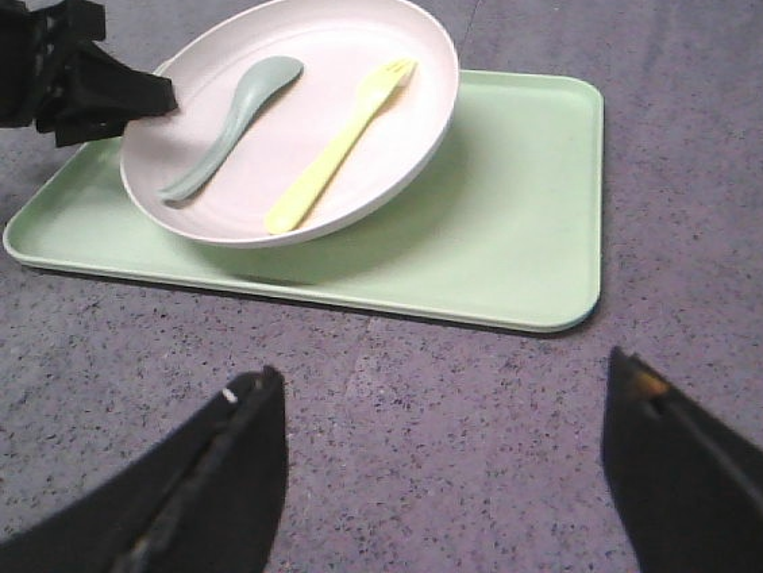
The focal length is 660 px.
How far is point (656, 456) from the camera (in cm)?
9.2
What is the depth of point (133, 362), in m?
0.37
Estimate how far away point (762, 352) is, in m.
0.36
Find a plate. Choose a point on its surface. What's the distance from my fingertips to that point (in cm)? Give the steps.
Where the fingertips would meet: at (445, 415), depth ≈ 11.7 cm
Plate: at (343, 33), depth ≈ 49.9 cm
Ahead = object depth − fingertip depth = 49.9 − 11.7 = 38.2 cm
Right of the fingertips ≈ -6.6 cm
Down from the fingertips ≈ -18.2 cm
Total distance = √(ahead² + right² + down²) = √(38.2² + (-6.6)² + (-18.2)²) = 42.8 cm
